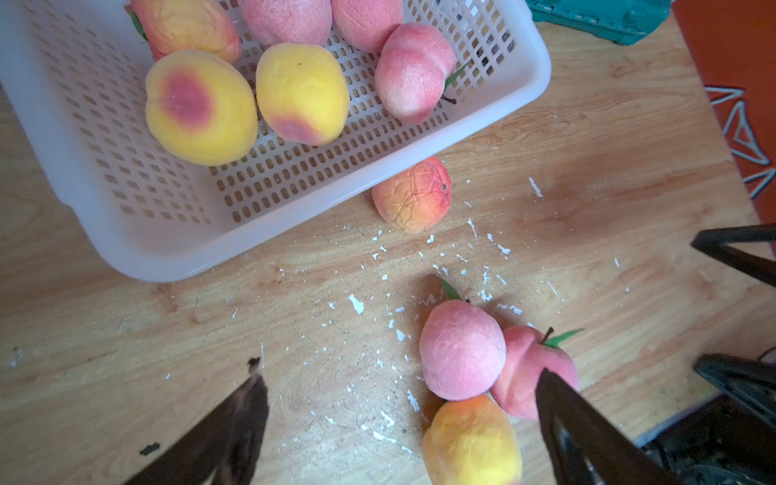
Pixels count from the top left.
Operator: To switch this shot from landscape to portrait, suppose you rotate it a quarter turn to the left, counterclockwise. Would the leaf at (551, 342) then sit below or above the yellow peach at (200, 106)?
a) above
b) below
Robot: a)
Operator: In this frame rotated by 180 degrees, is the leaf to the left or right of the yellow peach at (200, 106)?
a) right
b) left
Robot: b)
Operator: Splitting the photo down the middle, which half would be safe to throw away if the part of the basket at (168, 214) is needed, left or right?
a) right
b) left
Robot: a)
